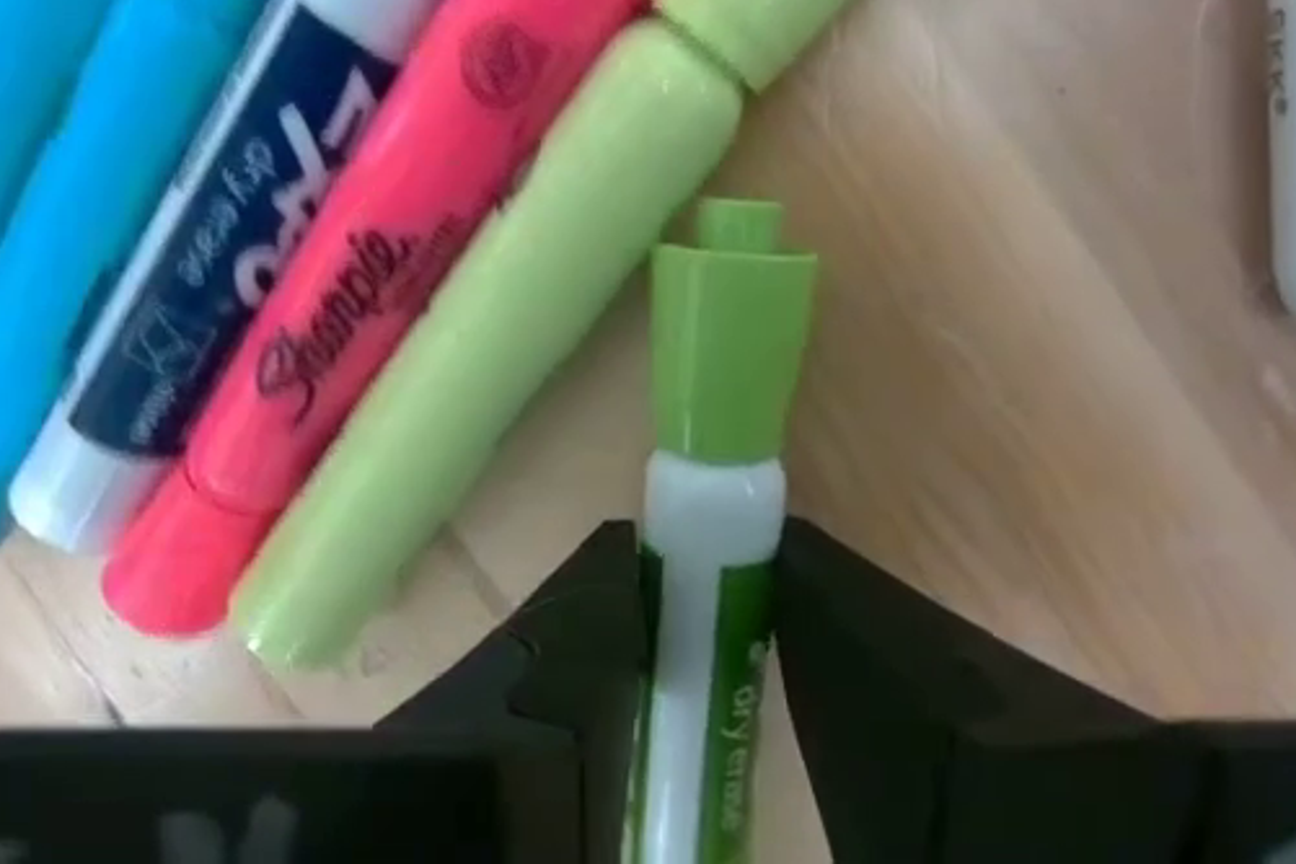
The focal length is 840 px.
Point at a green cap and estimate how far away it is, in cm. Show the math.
Pixel: (733, 285)
Edge pixels: (734, 203), (734, 464)
Apparent span = 464 - 203 = 261 px
Physical span ~ 2.8 cm
Depth = focal length * physical span / apparent span = 840 * 2.8 / 261 = 9.0 cm
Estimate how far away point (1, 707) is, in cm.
15.2
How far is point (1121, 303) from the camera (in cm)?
9.5
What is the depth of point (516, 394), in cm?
9.9
